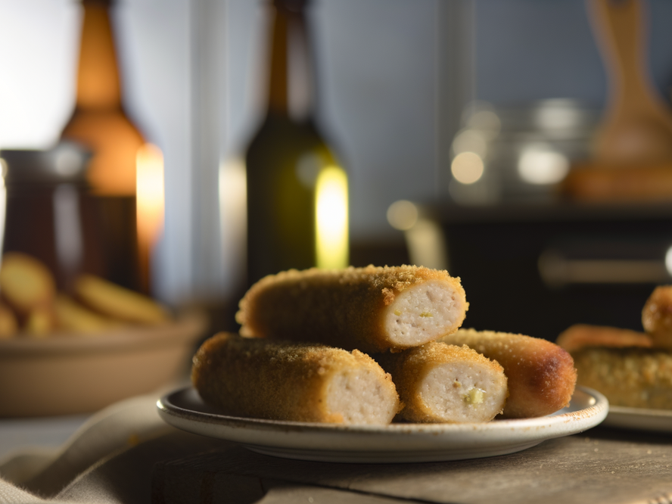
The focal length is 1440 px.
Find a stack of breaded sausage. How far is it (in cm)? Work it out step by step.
Pixel: (376, 352)
Endpoints: (204, 343), (573, 368)
Size in pixels = sqrt((573 - 204)^2 + (368 - 343)^2) = 370 px
Real size: about 14.4 cm
Depth = focal length * real size / size in pixels = 1440 * 14.4 / 370 = 56.0 cm
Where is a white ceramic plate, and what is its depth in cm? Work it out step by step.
Pixel: (382, 435)
Endpoints: (157, 409), (595, 425)
Size in pixels = sqrt((595 - 157)^2 + (425 - 409)^2) = 438 px
Real size: about 16.1 cm
Depth = focal length * real size / size in pixels = 1440 * 16.1 / 438 = 52.9 cm
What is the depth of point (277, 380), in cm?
55.1
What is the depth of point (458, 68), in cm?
142.5
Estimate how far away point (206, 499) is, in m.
0.553
